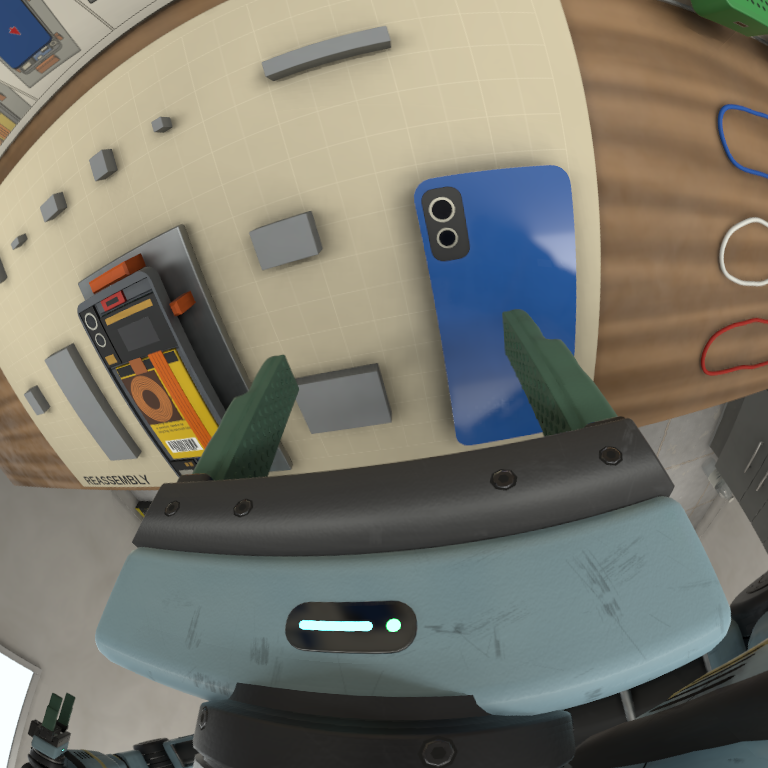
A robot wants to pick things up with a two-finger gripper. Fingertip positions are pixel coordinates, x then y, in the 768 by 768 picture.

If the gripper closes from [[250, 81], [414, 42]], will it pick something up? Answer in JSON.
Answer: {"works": true}

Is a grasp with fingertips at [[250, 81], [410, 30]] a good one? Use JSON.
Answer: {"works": true}

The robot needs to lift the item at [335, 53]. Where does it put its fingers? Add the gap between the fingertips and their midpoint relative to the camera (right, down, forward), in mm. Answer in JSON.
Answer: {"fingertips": [[321, 28], [336, 81]], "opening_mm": 32, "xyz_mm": [-26, -156, 116]}

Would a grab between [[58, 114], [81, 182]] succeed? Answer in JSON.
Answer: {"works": false, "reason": "misses"}

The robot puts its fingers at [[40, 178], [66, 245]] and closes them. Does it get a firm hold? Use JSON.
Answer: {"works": true}

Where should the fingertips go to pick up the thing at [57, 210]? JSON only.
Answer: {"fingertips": [[50, 184], [63, 228]]}

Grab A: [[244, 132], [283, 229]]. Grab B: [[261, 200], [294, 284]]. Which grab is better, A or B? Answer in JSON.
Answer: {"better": "B", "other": "finger_hits_object"}

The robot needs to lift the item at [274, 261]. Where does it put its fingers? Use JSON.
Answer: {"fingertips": [[276, 199], [301, 277]]}

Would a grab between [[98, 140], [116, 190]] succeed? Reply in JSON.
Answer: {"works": true}

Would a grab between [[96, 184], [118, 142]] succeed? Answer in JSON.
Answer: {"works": true}

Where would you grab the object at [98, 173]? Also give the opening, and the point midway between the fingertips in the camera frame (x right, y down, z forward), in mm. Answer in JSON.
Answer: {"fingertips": [[90, 177], [125, 150]], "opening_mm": 35, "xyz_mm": [-167, -132, 140]}

